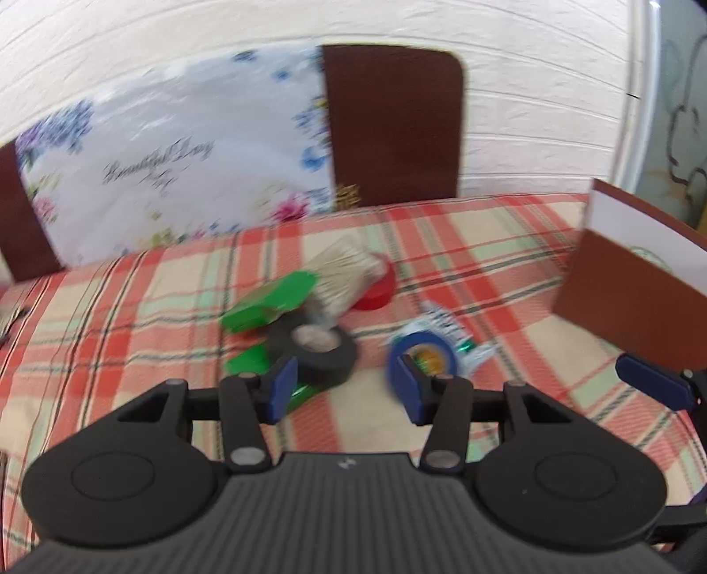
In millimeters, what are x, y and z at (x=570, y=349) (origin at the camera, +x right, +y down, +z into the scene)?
(215, 62, 257)

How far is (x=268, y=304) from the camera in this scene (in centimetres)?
24.3

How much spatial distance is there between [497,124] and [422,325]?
39.6cm

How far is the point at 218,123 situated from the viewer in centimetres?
35.3

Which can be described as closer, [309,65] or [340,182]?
[309,65]

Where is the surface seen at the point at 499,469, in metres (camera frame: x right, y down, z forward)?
(0.031, 0.037, 0.053)

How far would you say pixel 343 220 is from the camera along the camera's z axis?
1.409 ft

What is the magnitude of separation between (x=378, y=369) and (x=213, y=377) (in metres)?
0.138

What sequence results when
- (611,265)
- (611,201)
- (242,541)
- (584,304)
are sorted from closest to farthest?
(242,541) < (611,265) < (584,304) < (611,201)

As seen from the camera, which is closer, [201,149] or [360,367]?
[360,367]

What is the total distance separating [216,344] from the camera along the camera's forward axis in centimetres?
28.4

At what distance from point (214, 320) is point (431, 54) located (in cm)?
42.1

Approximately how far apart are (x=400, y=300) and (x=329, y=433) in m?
0.154

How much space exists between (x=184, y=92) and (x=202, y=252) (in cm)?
20.8

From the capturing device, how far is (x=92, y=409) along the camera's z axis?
22.1 cm

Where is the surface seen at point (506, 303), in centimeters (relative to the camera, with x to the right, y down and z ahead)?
(16.5, 1.9, 30.9)

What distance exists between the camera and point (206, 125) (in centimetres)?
35.0

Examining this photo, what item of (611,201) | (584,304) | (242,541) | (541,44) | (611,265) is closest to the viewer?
(242,541)

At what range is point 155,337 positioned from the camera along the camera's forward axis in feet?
0.948

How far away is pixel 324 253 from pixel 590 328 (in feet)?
0.934

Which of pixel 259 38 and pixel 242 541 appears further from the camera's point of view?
pixel 259 38

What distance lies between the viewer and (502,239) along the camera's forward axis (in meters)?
0.383

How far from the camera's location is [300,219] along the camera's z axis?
1.484 ft
